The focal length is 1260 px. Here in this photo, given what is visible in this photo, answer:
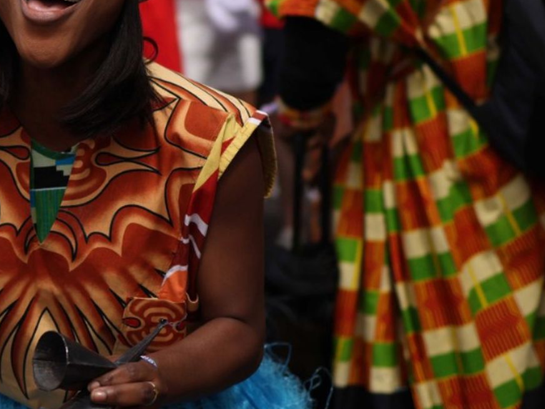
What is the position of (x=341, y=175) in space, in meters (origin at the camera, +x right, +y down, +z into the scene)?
(0.19, -0.08, 3.53)

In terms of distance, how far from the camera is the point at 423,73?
3.34 meters

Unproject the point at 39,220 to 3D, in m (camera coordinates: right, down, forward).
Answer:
(-0.39, 0.03, 2.11)

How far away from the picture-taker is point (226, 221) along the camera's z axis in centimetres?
210

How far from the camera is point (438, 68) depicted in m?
3.29

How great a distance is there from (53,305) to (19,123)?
0.32 meters

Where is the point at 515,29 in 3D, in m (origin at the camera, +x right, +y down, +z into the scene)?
(0.59, -0.43, 3.17)

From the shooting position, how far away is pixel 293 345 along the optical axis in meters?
3.56

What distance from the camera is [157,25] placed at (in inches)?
171

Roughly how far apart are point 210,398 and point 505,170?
4.50 ft

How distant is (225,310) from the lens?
211 cm

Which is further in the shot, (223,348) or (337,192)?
(337,192)

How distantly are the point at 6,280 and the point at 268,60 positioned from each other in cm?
483

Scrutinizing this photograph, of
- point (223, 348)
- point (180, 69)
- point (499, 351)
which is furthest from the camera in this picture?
point (180, 69)

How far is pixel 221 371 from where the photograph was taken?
2034 mm

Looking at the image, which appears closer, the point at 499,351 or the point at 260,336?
the point at 260,336

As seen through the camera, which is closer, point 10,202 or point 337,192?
point 10,202

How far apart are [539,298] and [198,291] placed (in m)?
1.45

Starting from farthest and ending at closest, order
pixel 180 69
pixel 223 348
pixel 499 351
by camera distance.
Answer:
pixel 180 69, pixel 499 351, pixel 223 348

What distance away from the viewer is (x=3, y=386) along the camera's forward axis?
218cm

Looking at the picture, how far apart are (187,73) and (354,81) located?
2.60m

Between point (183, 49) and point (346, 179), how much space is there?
9.16ft

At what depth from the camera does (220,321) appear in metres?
2.09
